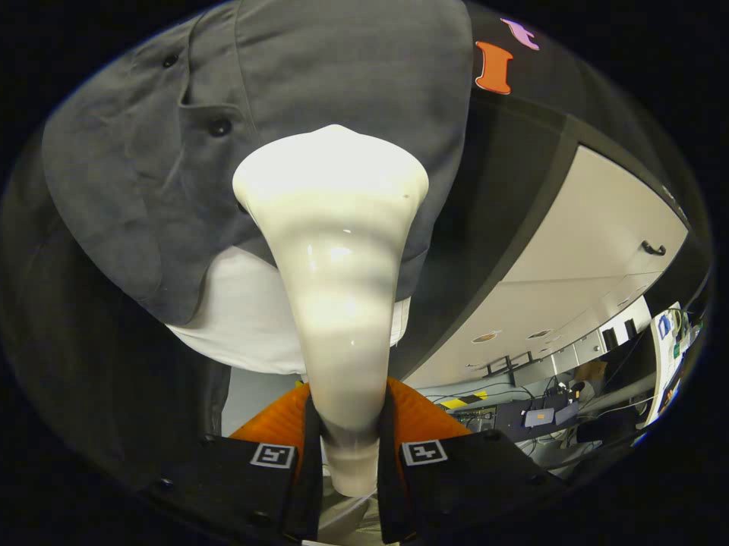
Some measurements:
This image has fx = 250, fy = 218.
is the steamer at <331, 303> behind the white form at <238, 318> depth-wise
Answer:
No
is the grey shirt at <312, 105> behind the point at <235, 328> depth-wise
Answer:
No
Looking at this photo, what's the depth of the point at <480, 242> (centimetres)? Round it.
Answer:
About 19 cm from the camera.
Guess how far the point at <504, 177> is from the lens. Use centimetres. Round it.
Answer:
It's about 14 cm away.
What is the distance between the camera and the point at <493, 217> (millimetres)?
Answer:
Depth: 165 mm.
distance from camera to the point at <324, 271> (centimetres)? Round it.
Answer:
It's about 11 cm away.
